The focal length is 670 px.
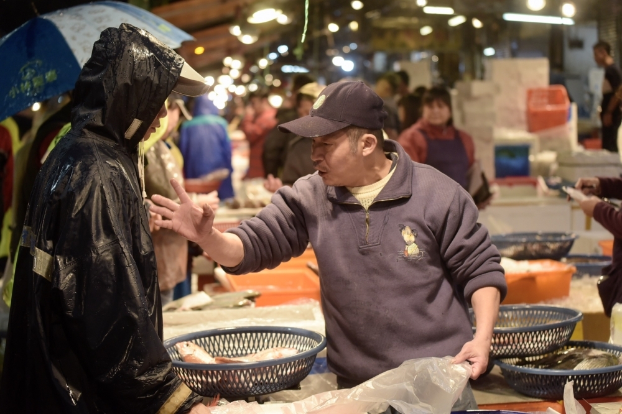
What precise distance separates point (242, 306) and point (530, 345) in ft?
5.59

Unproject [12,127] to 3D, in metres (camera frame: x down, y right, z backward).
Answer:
(-0.57, -2.15, -4.83)

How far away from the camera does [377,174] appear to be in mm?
2832

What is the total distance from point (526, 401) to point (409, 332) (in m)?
0.67

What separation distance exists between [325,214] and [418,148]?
4260mm

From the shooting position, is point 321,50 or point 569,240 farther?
point 321,50

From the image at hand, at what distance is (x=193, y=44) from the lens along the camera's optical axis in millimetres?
12453

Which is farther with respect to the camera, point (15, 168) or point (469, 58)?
point (469, 58)

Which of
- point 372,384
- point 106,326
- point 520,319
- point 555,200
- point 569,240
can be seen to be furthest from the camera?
point 555,200

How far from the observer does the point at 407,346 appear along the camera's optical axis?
2.63 meters

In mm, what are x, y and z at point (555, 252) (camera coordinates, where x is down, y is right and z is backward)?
(331, 1798, -4945)

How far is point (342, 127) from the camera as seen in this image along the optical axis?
8.90 feet

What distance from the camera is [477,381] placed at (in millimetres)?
3166

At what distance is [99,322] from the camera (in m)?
1.89

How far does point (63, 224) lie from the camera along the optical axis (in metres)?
1.94

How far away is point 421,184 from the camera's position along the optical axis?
2.75 m

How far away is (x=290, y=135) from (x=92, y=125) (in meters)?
5.39

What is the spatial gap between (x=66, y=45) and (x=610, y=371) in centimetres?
309

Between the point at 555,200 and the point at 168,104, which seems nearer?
the point at 168,104

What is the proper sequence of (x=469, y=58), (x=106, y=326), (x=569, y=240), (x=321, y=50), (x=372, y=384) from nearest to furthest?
(x=106, y=326)
(x=372, y=384)
(x=569, y=240)
(x=469, y=58)
(x=321, y=50)

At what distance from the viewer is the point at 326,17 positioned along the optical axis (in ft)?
53.7

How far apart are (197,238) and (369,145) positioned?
2.64 ft

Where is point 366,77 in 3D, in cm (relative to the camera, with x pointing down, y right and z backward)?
(-563, 241, -2920)
